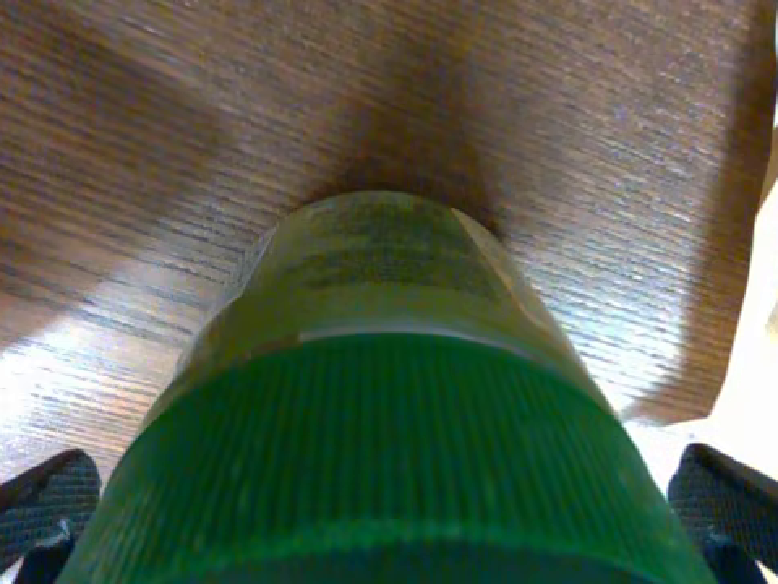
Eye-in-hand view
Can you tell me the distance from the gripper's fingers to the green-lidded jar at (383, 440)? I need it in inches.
2.0
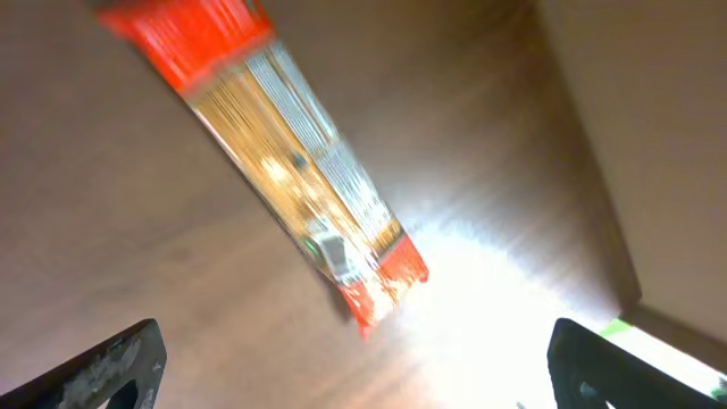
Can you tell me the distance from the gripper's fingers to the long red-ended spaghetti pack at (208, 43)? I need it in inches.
8.6
